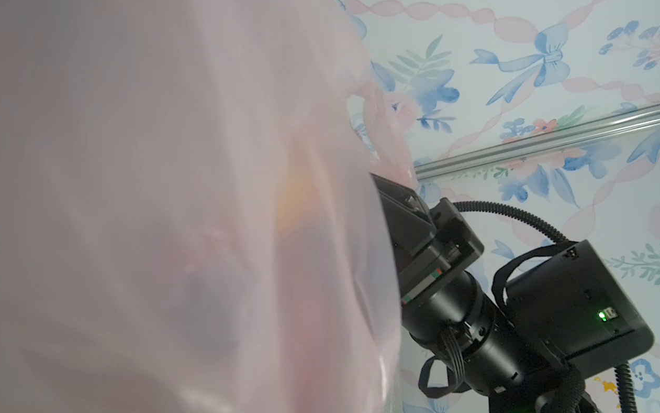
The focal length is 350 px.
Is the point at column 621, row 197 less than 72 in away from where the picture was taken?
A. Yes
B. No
A
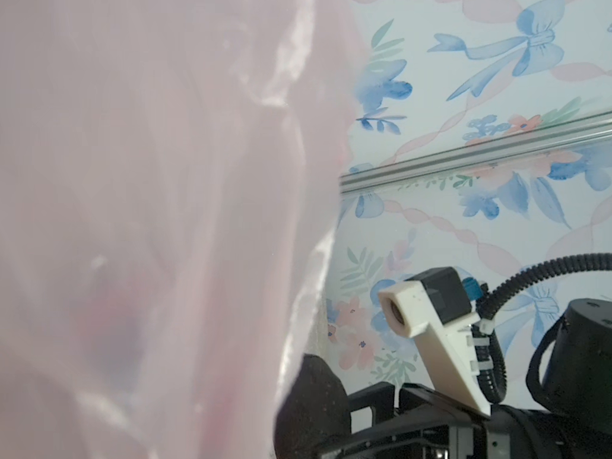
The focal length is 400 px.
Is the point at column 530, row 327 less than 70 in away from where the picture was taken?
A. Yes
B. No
A
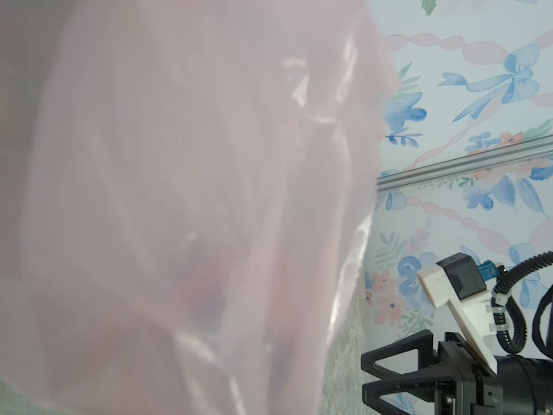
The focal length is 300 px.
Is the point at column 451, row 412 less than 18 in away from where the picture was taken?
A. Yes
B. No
A
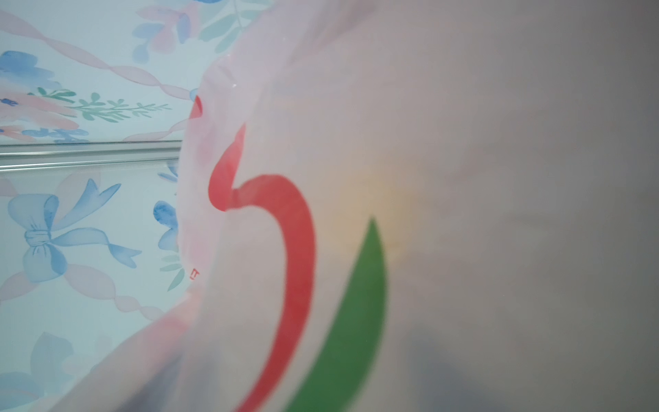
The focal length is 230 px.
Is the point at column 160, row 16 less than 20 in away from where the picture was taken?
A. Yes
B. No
A
